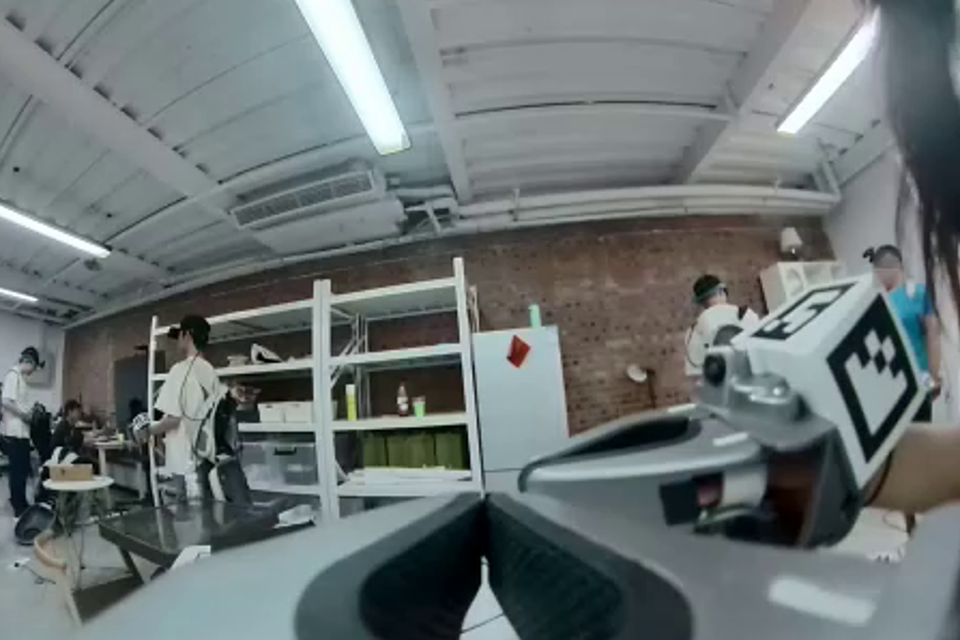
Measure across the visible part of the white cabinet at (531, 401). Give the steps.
Real size ≈ 53.6 cm
Edge pixels: (477, 406), (565, 398)
Size in the image = sqrt((565 - 477)^2 + (406 - 398)^2) = 88 px
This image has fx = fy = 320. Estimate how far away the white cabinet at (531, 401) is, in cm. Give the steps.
Depth = focal length * real size / size in the image = 320 * 53.6 / 88 = 194.9 cm
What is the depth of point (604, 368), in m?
2.496
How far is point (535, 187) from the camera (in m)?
2.793
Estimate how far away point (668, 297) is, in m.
2.530
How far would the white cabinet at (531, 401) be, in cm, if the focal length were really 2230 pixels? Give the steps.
Depth = focal length * real size / size in the image = 2230 * 53.6 / 88 = 1358.3 cm
